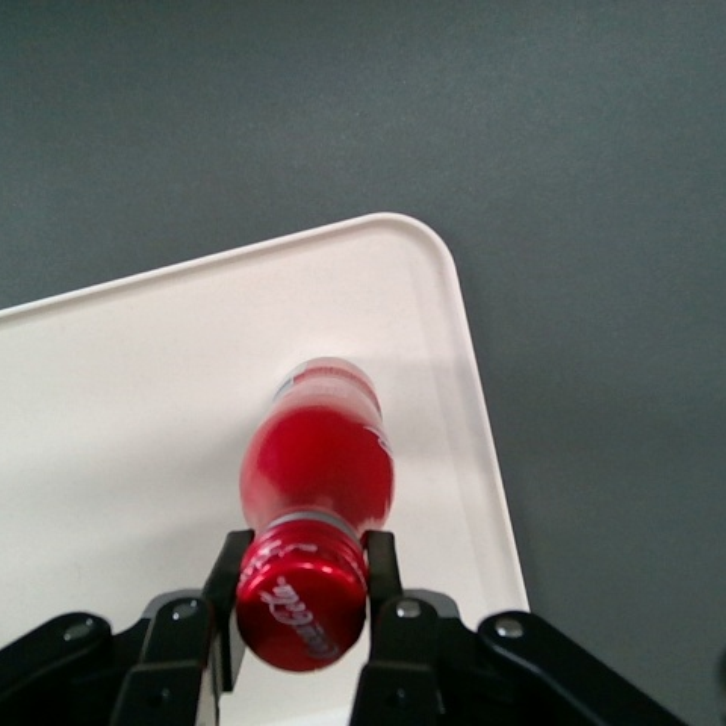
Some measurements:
Prompt: Give me the width of the red cap, please.
Response: About 2.6 cm, judging by the image.

Prompt: What's nearer the camera in this picture, the red cap or the tray?
Response: Pretty sure it's the red cap.

Prompt: Checking: how far is the bottle from my camera right now?
Response: Its depth is about 16.2 cm.

